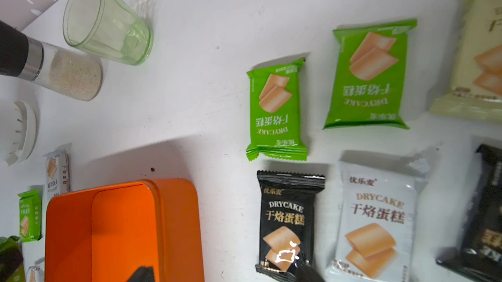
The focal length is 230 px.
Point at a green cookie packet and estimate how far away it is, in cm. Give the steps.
Pixel: (369, 85)
Opposite edges: (366, 125), (374, 25)
Apparent size = √((374 - 366)² + (125 - 25)²) = 100 px
Actual size ≈ 6.9 cm
Depth = focal length · actual size / apparent size = 230 · 6.9 / 100 = 15.9 cm
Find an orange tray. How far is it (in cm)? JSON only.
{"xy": [120, 227], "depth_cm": 29.5}
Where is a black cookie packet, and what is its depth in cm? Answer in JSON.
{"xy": [289, 190], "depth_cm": 18.6}
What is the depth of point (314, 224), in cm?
17.7
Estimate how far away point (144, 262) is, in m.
0.270
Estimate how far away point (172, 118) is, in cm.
27.4
